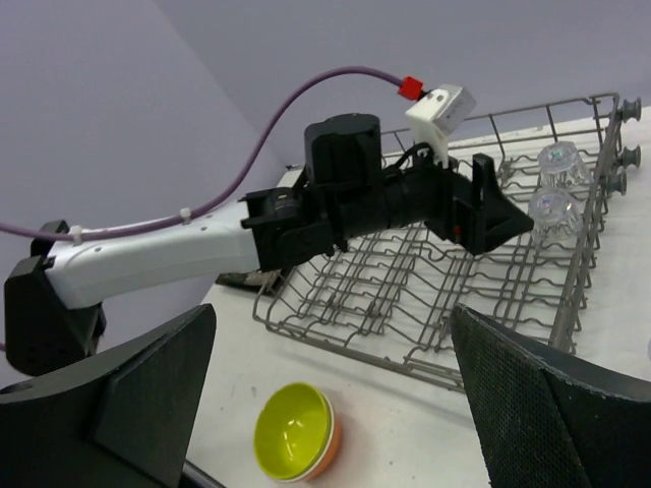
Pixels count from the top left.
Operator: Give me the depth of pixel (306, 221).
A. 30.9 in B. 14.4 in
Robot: B
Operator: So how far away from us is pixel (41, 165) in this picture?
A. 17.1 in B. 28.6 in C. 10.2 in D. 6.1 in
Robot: B
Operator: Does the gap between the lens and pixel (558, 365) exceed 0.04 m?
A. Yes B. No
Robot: A
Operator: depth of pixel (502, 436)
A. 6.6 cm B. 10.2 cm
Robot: B
